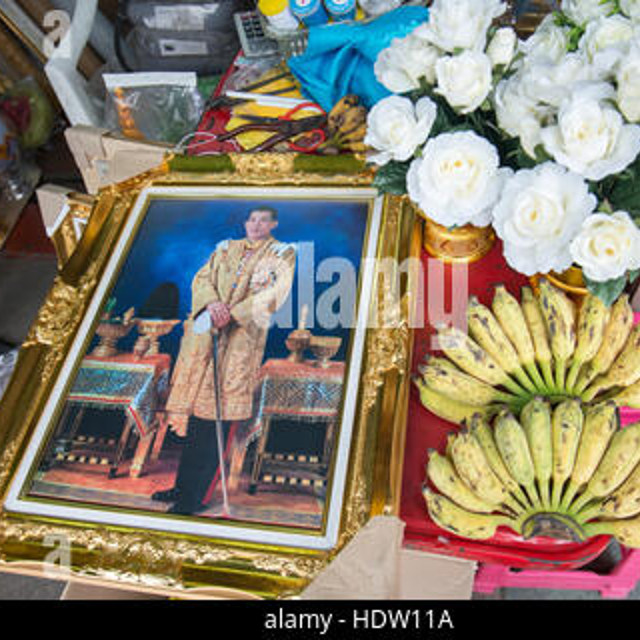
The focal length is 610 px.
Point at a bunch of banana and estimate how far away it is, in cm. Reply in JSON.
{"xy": [557, 477], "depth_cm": 62.6}
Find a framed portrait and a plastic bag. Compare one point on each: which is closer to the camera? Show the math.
Framed portrait: at (205, 387), depth ~ 73.9 cm
Plastic bag: at (153, 105), depth ~ 110.0 cm
Compare the depths: 73.9 < 110.0
Closer: framed portrait
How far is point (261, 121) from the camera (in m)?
0.996
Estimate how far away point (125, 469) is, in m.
0.705
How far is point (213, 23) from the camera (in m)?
1.126
